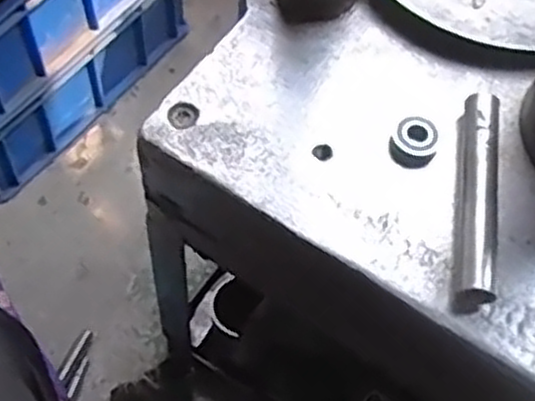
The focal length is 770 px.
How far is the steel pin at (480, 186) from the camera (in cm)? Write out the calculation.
Edge pixels: (480, 91), (474, 308)
Actual span ≈ 14.3 cm
Apparent span = sqrt((480 - 474)^2 + (308 - 91)^2) = 217 px
Depth = focal length * actual span / apparent span = 770 * 14.3 / 217 = 50.7 cm
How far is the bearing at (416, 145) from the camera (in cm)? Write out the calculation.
Edge pixels: (413, 116), (413, 168)
Actual span ≈ 3.7 cm
Apparent span = 168 - 116 = 52 px
Depth = focal length * actual span / apparent span = 770 * 3.7 / 52 = 54.8 cm
